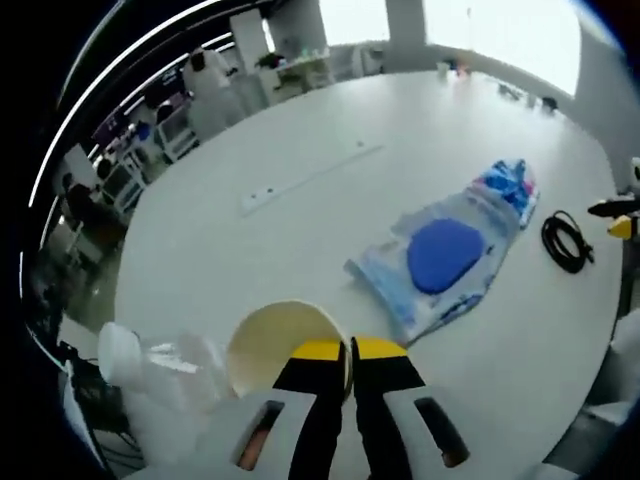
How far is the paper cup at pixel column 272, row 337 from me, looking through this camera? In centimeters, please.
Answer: Approximately 10.6 cm.
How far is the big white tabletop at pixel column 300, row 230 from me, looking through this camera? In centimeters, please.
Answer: Approximately 29.0 cm.
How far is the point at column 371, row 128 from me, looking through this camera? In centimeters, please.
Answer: Approximately 43.1 cm.
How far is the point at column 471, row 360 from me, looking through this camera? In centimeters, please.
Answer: Approximately 16.3 cm.
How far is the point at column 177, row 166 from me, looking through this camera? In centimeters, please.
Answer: Approximately 58.3 cm.
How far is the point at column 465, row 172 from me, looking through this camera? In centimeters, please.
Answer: Approximately 30.9 cm.
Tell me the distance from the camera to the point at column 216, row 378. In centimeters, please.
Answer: Approximately 9.2 cm.
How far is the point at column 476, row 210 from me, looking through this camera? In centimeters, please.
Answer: Approximately 24.0 cm.
